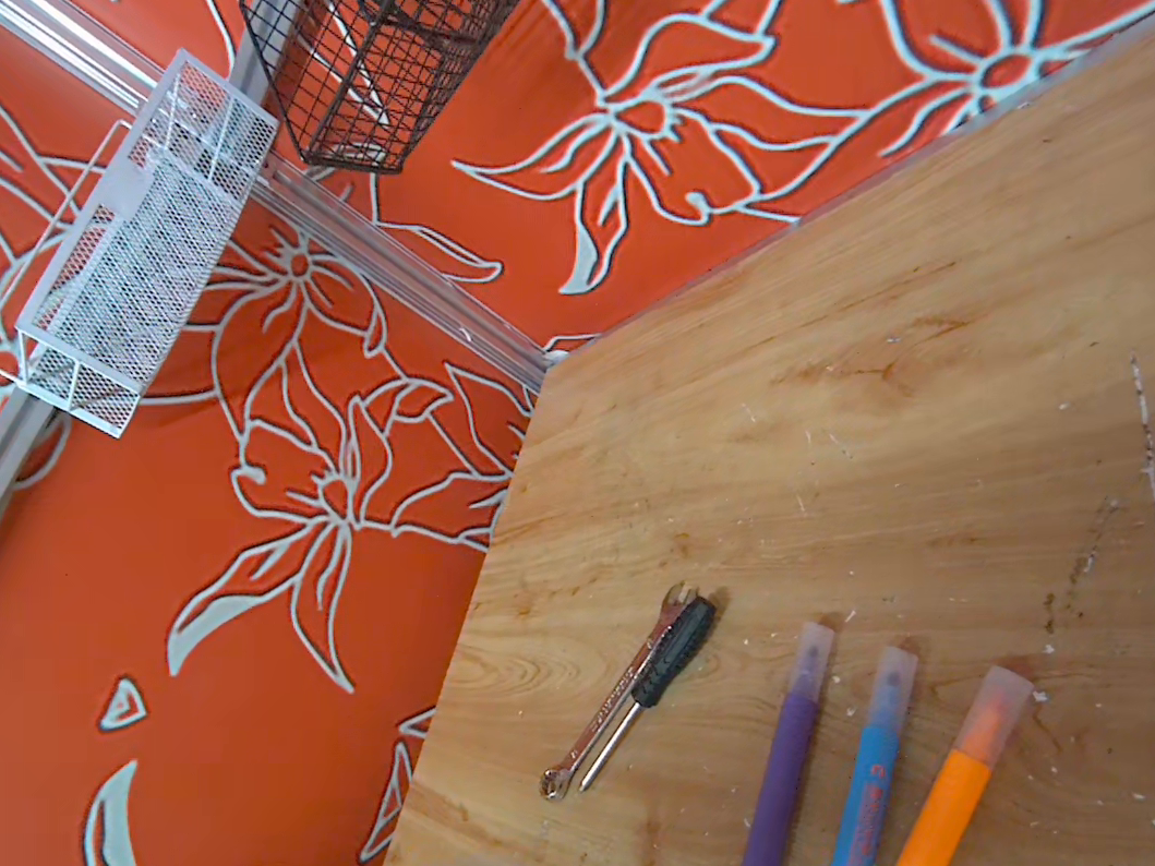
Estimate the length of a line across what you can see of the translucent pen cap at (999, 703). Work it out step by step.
Real size ≈ 3.5 cm
Edges: (973, 757), (1015, 673)
Size in the image = √((1015 − 973)² + (757 − 673)²) = 94 px
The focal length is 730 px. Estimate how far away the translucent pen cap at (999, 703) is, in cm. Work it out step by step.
Depth = focal length × real size ÷ size in the image = 730 × 3.5 ÷ 94 = 27.2 cm
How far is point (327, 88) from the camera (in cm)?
63.7
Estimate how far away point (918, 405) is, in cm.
39.3
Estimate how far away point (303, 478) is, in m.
0.73
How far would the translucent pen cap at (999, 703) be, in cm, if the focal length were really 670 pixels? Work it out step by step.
Depth = focal length × real size ÷ size in the image = 670 × 3.5 ÷ 94 = 24.9 cm
